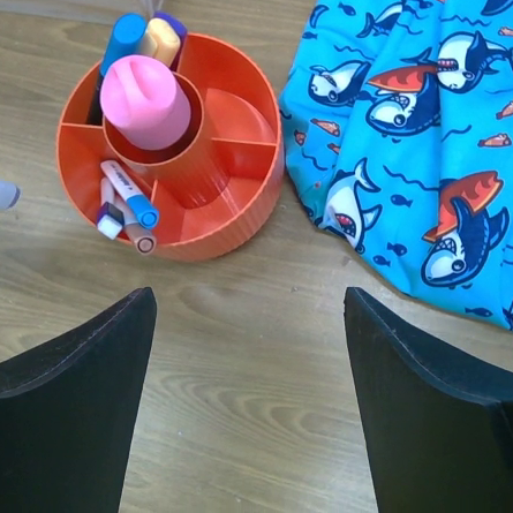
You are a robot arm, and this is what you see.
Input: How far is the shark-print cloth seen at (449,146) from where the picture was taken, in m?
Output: approx. 0.313 meters
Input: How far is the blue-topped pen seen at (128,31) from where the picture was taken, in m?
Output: approx. 0.247 meters
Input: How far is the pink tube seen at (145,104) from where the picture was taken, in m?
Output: approx. 0.227 meters
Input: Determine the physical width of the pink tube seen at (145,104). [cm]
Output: approx. 5.0 centimeters
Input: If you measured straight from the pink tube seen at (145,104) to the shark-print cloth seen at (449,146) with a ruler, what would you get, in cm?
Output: approx. 20.6 centimeters
